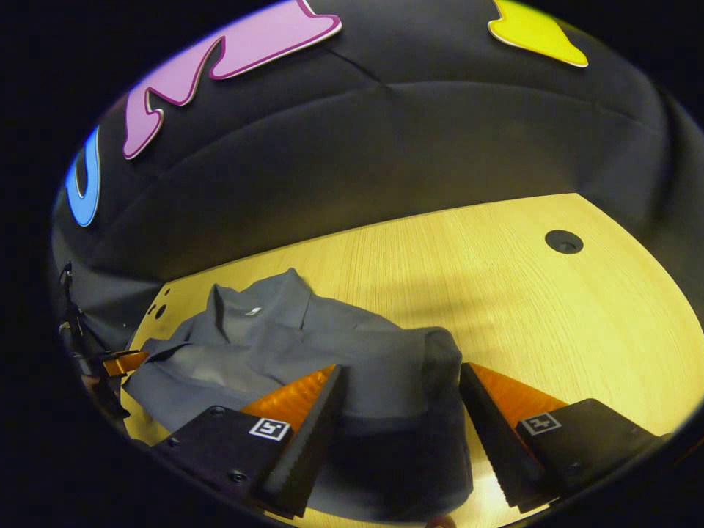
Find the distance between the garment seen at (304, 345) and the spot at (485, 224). About 282 millimetres
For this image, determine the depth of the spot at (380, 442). About 113 millimetres
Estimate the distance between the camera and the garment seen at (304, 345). About 210 millimetres
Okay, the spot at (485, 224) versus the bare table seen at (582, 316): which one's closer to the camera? The bare table seen at (582, 316)
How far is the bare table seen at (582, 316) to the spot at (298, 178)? About 369 millimetres
